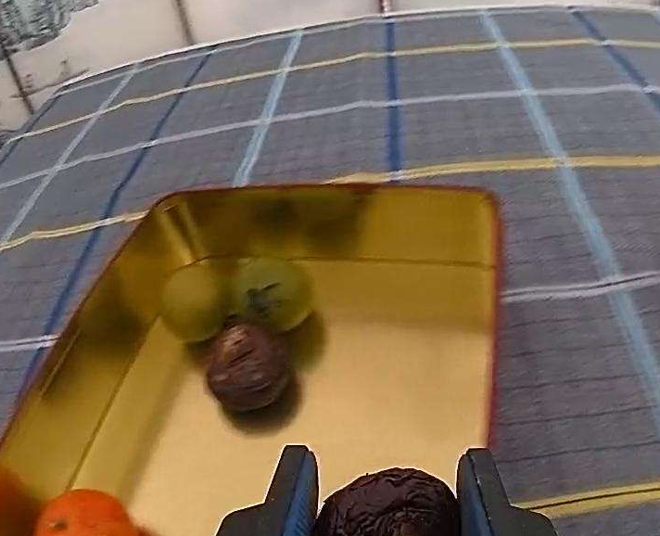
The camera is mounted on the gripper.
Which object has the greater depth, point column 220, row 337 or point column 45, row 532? point column 220, row 337
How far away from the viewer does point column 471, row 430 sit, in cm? 21.2 cm
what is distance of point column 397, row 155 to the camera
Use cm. 37.1 cm
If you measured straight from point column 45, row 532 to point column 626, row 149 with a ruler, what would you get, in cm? 38.4 cm
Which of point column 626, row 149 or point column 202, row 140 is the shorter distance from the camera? point column 626, row 149
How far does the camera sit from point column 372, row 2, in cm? 93.1 cm
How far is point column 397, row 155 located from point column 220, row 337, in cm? 19.0 cm
